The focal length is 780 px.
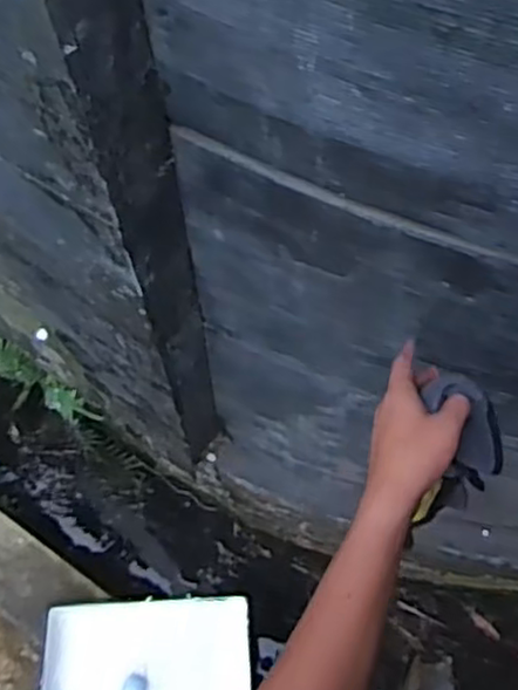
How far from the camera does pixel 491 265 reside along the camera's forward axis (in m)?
0.70

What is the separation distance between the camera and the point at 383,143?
0.61 meters

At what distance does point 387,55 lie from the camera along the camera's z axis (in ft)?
1.72

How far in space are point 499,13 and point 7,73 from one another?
0.41 meters

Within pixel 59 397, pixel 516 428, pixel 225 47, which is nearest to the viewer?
pixel 225 47

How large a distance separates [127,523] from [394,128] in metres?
1.63

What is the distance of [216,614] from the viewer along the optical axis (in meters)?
1.45

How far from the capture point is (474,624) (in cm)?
189.3

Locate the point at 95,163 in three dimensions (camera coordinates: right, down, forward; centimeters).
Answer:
(-14.4, -16.1, 68.4)

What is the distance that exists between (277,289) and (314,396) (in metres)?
0.29

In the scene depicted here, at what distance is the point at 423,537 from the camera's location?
1531 millimetres

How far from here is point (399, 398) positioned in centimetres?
61.4

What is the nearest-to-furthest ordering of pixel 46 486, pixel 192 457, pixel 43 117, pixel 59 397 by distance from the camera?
pixel 43 117 < pixel 192 457 < pixel 59 397 < pixel 46 486

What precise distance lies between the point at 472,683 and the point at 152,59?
1672 mm

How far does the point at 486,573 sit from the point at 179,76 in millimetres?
1324

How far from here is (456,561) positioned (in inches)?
62.63

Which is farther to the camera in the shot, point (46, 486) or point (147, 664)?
point (46, 486)

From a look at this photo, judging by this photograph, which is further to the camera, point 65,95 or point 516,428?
point 516,428

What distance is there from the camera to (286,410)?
1.31 meters

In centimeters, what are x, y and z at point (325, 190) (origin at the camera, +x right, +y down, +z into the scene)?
(6.2, -14.5, 71.3)

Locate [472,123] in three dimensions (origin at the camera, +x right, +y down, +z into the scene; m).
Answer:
(0.158, -0.164, 0.552)

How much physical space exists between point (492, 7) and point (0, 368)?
1.68m

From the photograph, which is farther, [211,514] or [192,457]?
[211,514]
